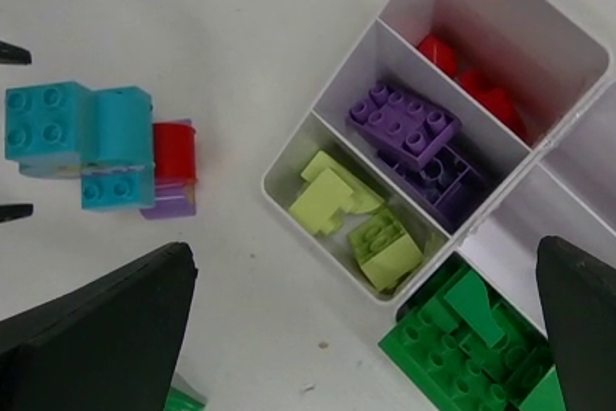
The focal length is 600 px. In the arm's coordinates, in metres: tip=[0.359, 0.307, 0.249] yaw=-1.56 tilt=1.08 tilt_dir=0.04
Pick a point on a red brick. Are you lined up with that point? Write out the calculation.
Red brick: pixel (174, 150)
Where the gripper would land if lowered straight down: (394, 278)
Offset right in the image ≈ -0.121 m
Offset up in the image ≈ 0.071 m
Image right, in the arm's axes = (cos(yaw), sin(yaw)) = (cos(-1.56), sin(-1.56)) = (0.011, -1.000)
Image up, in the arm's axes = (-sin(yaw), cos(yaw)) = (1.000, 0.011)
Move = offset right * image right + offset up * image up = -0.121 * (0.011, -1.000) + 0.071 * (1.000, 0.011) = (0.070, 0.122) m
New position = tip + move = (0.359, 0.307) + (0.070, 0.122) = (0.429, 0.429) m
Length of the move = sqrt(0.070^2 + 0.122^2) = 0.141 m
Lined up (within 0.02 m)? 0.141 >= 0.02, so no
